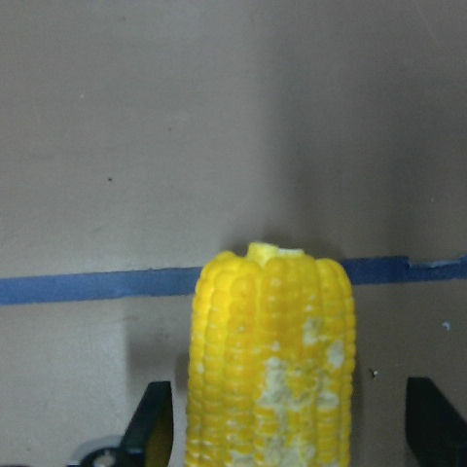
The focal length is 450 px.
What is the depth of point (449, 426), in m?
0.117
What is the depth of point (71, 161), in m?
0.174
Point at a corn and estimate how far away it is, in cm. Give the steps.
Location: (271, 362)
Edges: (190, 353), (353, 360)
Span in pixels = sqrt((353 - 190)^2 + (360 - 353)^2) = 163 px
Real span: about 5.0 cm
Distance from the camera = focal length * real span / span in pixels = 450 * 5.0 / 163 = 13.8 cm
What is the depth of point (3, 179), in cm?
17.3
